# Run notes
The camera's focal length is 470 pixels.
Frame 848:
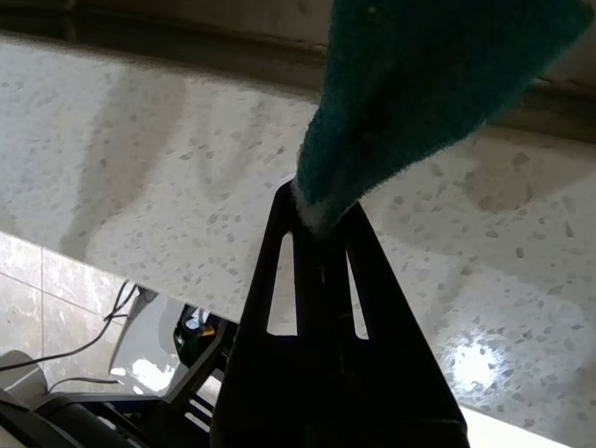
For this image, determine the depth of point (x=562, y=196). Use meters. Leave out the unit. 0.148
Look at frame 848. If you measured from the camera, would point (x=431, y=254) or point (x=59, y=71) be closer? point (x=431, y=254)
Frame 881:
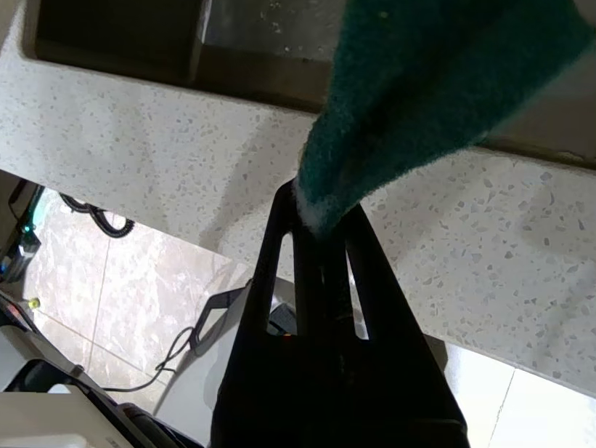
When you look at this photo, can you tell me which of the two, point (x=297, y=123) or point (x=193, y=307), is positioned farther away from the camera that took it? point (x=193, y=307)
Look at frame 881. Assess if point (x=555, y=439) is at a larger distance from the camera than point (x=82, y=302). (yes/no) no
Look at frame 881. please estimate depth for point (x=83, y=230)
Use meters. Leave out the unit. 1.541
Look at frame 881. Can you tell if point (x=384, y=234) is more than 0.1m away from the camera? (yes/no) yes
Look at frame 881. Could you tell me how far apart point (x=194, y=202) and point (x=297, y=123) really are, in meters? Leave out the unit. 0.089
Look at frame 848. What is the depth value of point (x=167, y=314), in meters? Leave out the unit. 1.007
